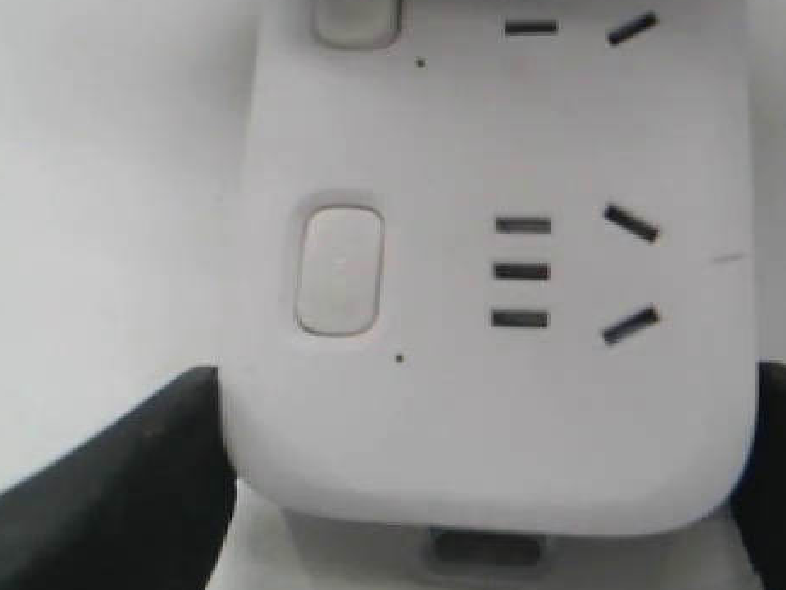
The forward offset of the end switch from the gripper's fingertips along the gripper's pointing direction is 0.6 centimeters.
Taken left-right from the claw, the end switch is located 2.1 centimeters to the left.
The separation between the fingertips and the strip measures 1.8 centimeters.
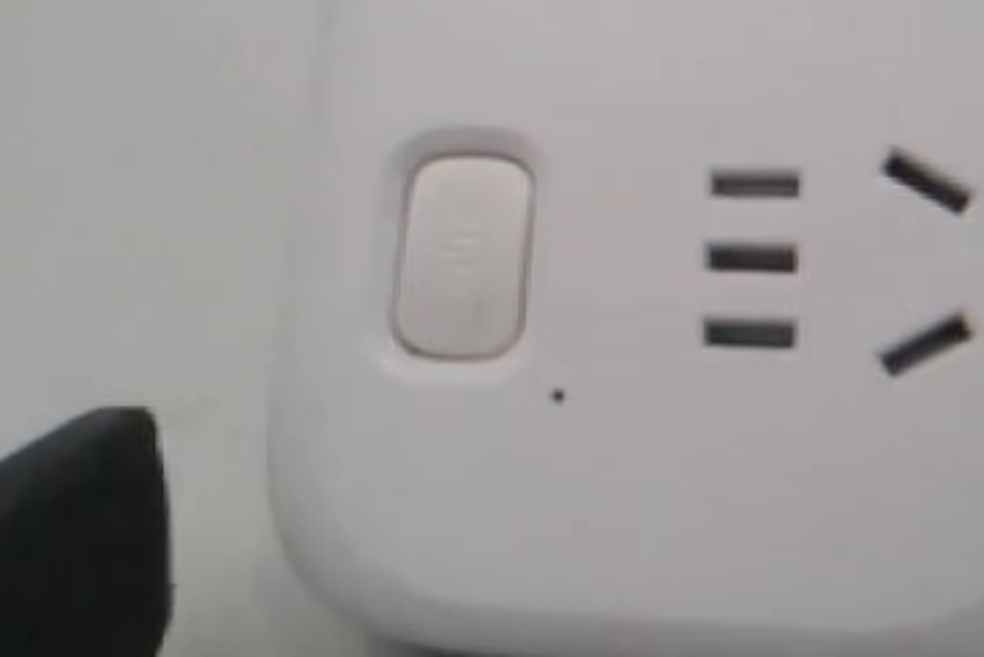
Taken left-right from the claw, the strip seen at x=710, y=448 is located 0.1 centimeters to the right.
